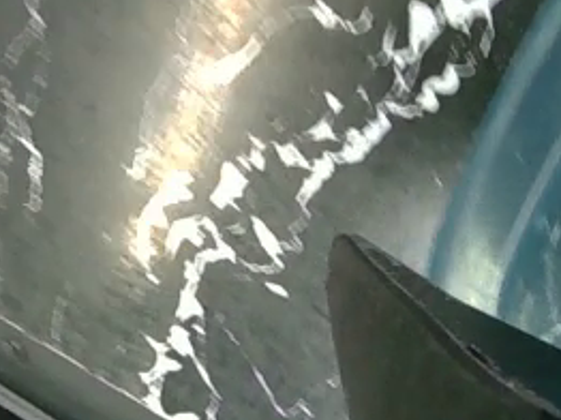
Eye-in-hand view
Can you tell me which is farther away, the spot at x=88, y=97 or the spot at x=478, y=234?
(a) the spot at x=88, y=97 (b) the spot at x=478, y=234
a
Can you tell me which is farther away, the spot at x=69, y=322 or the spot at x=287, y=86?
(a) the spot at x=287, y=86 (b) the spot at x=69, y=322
b
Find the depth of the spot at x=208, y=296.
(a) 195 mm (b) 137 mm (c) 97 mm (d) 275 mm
d
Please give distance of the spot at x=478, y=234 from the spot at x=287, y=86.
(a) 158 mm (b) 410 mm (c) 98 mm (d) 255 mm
c
